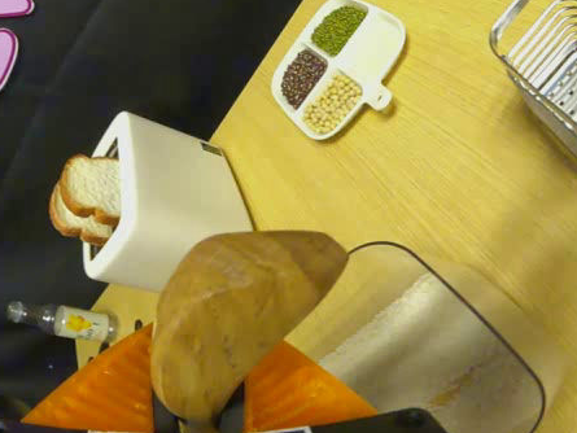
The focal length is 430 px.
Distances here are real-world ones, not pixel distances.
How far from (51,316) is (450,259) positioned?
0.572 metres

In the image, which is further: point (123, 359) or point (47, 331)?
point (47, 331)

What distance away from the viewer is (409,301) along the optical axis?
0.974 ft

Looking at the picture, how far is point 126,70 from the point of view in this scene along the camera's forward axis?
0.562 metres

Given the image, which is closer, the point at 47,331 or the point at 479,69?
the point at 479,69

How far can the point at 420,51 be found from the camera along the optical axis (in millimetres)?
348

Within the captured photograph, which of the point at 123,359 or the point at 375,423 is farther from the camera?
the point at 123,359

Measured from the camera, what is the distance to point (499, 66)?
0.284 metres

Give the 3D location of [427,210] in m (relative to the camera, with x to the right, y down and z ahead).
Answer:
(0.111, -0.001, 0.319)

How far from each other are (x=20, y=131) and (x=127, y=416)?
2.055 feet

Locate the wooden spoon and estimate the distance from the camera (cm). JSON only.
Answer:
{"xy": [231, 315], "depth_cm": 8.5}

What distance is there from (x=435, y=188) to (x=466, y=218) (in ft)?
0.136

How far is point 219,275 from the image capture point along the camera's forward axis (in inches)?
3.38

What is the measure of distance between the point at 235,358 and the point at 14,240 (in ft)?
2.410

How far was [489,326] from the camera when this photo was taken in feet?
0.779

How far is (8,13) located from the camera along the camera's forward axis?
16.52 inches

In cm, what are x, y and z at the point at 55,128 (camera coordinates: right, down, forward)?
(-36.4, -14.7, 56.4)

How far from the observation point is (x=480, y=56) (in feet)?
0.983
